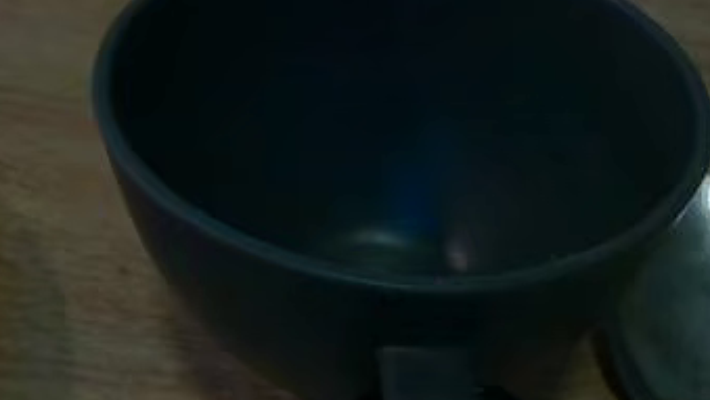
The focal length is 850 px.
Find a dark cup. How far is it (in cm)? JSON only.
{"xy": [401, 149], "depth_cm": 17.7}
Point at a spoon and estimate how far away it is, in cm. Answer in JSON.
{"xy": [702, 329], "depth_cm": 17.7}
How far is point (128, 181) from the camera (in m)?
0.110
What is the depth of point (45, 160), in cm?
21.9
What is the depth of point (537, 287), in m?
0.102
